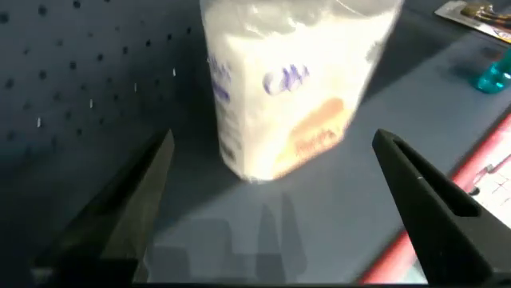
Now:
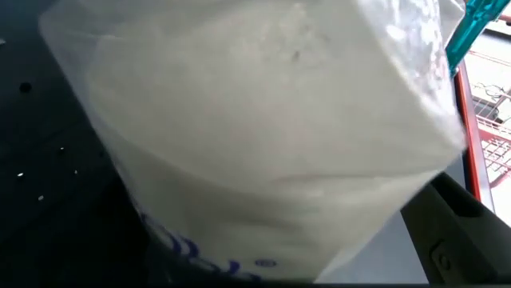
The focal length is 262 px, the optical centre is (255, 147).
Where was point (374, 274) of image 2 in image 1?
[343, 175]
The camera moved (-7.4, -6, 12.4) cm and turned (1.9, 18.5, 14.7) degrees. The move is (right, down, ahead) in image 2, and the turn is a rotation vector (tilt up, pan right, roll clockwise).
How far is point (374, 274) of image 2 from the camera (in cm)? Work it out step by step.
In image 1: (343, 175)
Lens distortion: small
With the camera's turn undone = (343, 175) rotated by (-1.9, -18.5, -14.7) degrees = (261, 170)
Shift in x = 261 - 374 = -113 px
Pixels from centre = 261 - 255 = 6 px
Depth = (focal length * move right - pixels from centre * move ahead) / shift = (262 * (-7.4) - 6 * 12.4) / (-113) = (-1938.8 - 74.4) / (-113) = -2013.2 / (-113) = 17.8 cm
